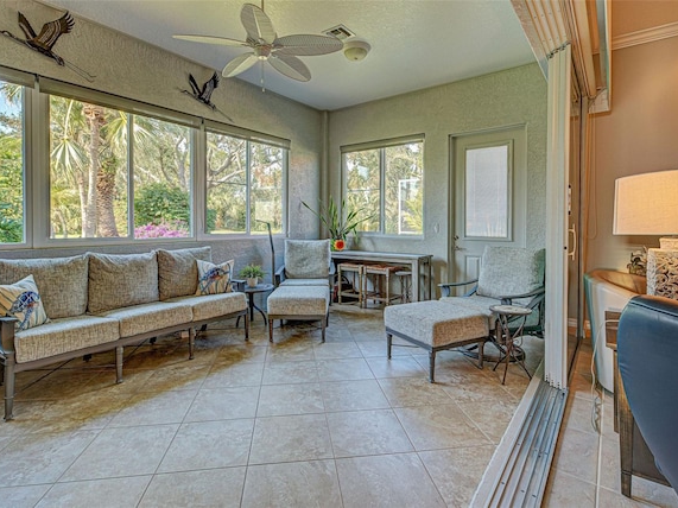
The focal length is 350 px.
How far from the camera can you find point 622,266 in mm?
3435

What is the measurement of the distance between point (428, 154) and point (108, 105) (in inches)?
145

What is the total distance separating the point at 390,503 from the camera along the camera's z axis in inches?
56.1

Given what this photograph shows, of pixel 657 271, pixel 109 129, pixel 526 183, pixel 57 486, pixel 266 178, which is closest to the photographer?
pixel 57 486

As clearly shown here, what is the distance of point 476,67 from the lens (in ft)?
13.3

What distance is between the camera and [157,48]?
3.50 meters

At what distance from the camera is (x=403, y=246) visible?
5.07 meters

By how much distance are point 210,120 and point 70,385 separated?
301 centimetres

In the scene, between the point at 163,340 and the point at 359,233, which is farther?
the point at 359,233

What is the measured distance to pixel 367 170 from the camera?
17.7ft

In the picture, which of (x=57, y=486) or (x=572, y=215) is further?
(x=572, y=215)

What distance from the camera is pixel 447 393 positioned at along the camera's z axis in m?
2.41

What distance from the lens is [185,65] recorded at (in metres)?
3.79

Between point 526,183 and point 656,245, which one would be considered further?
point 526,183

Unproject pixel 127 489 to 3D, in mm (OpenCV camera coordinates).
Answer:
(-907, 1009, 1480)

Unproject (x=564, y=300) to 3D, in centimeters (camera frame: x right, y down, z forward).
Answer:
(150, 31, 239)

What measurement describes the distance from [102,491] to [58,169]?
106 inches

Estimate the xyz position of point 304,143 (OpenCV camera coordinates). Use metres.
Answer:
(-0.53, -1.70, 5.36)

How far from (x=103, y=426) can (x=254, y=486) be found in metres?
1.07

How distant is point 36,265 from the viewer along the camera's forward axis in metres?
2.56

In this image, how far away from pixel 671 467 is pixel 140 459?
1.97 m

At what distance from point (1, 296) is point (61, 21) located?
7.43 ft

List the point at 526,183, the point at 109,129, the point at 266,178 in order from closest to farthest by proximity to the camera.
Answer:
the point at 109,129
the point at 526,183
the point at 266,178
